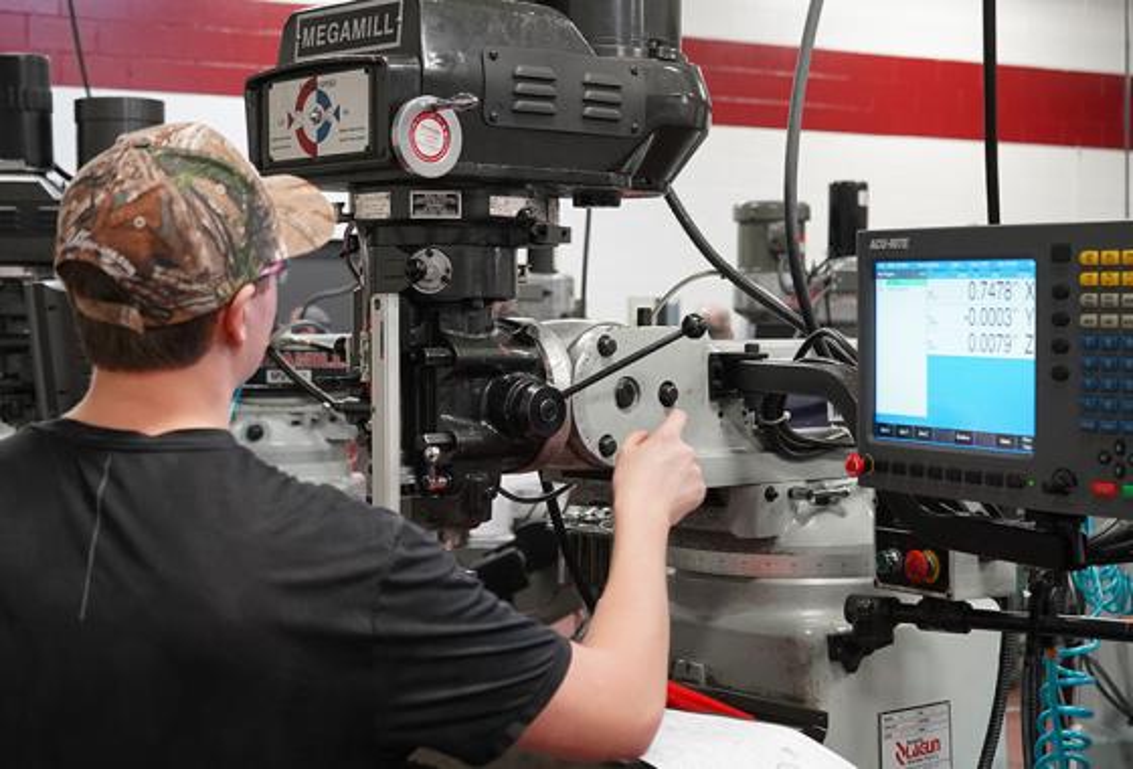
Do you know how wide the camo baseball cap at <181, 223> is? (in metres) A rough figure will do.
0.19 metres

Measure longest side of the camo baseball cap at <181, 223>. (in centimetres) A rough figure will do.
27 centimetres.

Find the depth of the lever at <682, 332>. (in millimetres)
3035 millimetres or so.

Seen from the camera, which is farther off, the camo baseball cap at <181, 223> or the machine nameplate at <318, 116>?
The machine nameplate, it's more distant.

